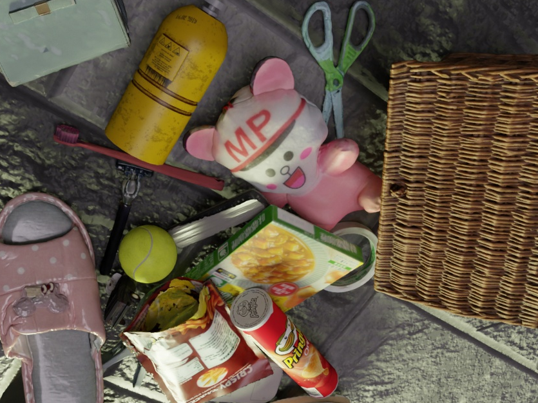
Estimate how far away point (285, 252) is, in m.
0.664
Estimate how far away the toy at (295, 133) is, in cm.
62.8
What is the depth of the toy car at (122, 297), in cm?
66.7
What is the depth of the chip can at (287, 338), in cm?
73.4
